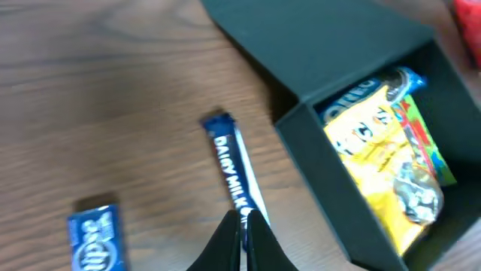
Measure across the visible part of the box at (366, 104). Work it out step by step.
Physical span ≈ 20.5 cm
Edge pixels: (288, 149), (446, 59)
Span in the image = sqrt((446 - 288)^2 + (149 - 59)^2) = 182 px
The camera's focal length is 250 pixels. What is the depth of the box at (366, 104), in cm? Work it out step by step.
Depth = focal length * physical span / span in the image = 250 * 20.5 / 182 = 28.2 cm
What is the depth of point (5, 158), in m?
0.226
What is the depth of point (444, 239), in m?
0.234
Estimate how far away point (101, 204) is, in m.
0.235
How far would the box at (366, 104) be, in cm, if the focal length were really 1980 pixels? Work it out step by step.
Depth = focal length * physical span / span in the image = 1980 * 20.5 / 182 = 223.0 cm
